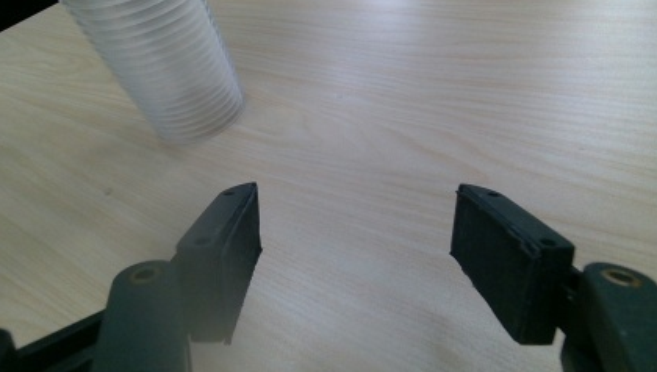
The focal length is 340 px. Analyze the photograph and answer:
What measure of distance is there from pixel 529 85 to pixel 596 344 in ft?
0.647

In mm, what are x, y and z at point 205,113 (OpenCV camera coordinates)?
(-79, -47, 217)

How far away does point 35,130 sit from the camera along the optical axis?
10.67 inches

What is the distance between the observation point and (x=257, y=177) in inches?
7.80

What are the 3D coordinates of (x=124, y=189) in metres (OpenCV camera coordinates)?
(-0.127, 0.002, 0.210)

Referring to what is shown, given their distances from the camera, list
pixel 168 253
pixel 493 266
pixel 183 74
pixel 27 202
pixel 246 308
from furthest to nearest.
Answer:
pixel 27 202 > pixel 183 74 > pixel 168 253 > pixel 246 308 > pixel 493 266

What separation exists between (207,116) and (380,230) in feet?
0.441

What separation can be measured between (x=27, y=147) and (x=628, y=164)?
38.8 centimetres

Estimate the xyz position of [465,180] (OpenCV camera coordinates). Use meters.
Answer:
(0.070, -0.003, 0.174)

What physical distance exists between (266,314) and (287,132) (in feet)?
0.382

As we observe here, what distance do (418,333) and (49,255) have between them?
197 mm

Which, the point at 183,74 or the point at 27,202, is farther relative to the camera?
the point at 27,202

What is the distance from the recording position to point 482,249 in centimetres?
8.8

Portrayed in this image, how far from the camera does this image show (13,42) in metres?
0.405

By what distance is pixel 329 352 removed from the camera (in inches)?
5.21

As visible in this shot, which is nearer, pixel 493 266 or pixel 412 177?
pixel 493 266

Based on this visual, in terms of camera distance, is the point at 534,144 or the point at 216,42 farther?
the point at 216,42

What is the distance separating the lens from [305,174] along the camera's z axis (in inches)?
7.63

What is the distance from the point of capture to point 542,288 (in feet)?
0.227

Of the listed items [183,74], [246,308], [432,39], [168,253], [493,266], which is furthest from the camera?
[432,39]

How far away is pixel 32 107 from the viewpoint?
0.975 ft

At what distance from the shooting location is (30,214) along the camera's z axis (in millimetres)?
209

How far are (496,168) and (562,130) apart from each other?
1.83 inches
